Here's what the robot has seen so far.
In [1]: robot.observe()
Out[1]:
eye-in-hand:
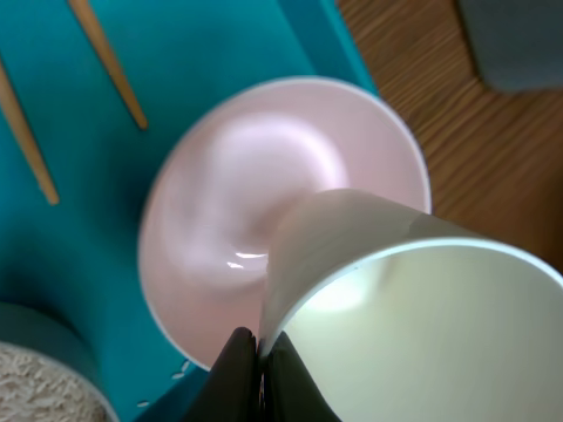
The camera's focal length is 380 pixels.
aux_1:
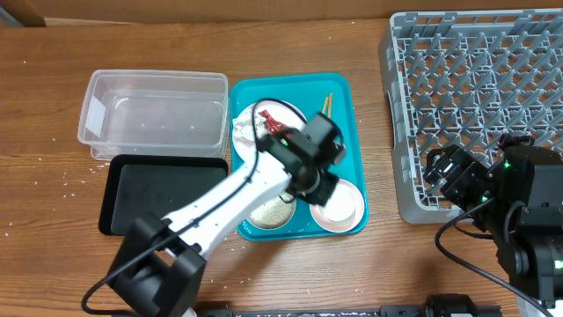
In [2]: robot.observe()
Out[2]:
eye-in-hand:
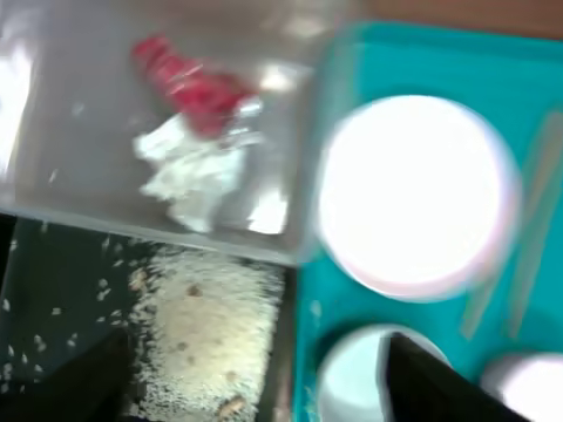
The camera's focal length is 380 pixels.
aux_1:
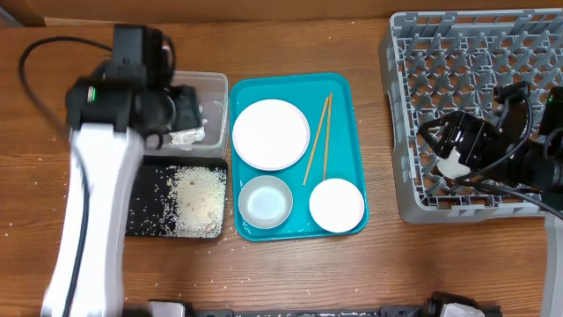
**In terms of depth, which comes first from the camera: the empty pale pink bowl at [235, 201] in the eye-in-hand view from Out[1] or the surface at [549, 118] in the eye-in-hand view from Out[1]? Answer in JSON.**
{"estimate": "empty pale pink bowl at [235, 201] in the eye-in-hand view from Out[1]"}

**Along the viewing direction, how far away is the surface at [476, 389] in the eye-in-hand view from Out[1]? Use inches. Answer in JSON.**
{"estimate_in": 4.7}

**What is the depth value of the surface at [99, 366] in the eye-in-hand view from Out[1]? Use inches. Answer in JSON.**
{"estimate_in": 6.8}

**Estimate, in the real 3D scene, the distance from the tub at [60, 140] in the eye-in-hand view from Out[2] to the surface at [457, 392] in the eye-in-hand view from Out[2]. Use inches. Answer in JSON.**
{"estimate_in": 13.9}

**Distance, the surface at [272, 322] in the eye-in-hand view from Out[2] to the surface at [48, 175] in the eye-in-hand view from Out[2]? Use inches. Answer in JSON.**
{"estimate_in": 9.4}

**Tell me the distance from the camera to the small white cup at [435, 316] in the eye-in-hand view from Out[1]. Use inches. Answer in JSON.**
{"estimate_in": 5.4}

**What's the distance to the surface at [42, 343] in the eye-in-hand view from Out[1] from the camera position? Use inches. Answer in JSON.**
{"estimate_in": 5.1}

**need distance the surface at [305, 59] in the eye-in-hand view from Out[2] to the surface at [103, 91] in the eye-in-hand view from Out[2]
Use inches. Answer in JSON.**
{"estimate_in": 7.1}

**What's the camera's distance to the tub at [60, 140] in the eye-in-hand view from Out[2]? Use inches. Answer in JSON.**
{"estimate_in": 12.7}

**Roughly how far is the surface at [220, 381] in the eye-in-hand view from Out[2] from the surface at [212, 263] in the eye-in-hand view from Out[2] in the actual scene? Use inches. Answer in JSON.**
{"estimate_in": 4.3}

